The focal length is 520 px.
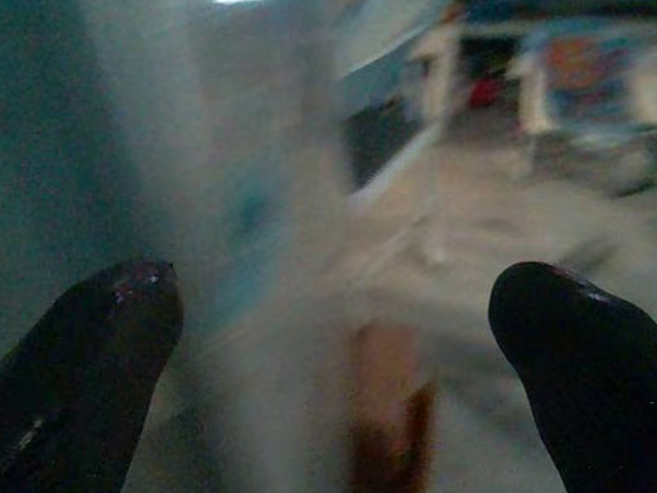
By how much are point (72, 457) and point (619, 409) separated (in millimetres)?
71

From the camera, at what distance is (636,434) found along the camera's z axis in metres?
0.07

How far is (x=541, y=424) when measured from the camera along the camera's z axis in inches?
3.69

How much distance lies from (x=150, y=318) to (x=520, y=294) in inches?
2.60

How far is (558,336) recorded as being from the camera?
84 millimetres

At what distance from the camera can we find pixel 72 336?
6.9 cm

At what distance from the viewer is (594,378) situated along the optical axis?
74 millimetres

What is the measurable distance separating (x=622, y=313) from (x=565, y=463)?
0.03 metres

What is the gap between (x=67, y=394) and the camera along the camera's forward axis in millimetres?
62

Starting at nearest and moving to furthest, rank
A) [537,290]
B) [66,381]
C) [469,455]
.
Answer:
1. [66,381]
2. [537,290]
3. [469,455]

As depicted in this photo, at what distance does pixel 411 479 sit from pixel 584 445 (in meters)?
0.82

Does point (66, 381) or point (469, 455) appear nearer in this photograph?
point (66, 381)

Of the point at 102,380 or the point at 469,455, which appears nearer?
the point at 102,380

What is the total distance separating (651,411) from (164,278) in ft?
0.25

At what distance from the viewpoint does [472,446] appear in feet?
2.92

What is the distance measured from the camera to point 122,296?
0.08 meters

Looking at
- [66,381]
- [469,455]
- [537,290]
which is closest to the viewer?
[66,381]

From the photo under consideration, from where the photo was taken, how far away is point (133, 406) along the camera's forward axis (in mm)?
78

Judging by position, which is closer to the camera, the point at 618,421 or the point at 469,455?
the point at 618,421

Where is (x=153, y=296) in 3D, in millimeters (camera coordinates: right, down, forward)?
(-29, 8, 84)

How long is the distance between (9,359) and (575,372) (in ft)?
0.27

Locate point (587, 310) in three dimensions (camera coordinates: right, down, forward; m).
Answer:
(0.039, 0.010, 0.078)

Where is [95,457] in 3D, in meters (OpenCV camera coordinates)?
(-0.030, 0.027, 0.065)
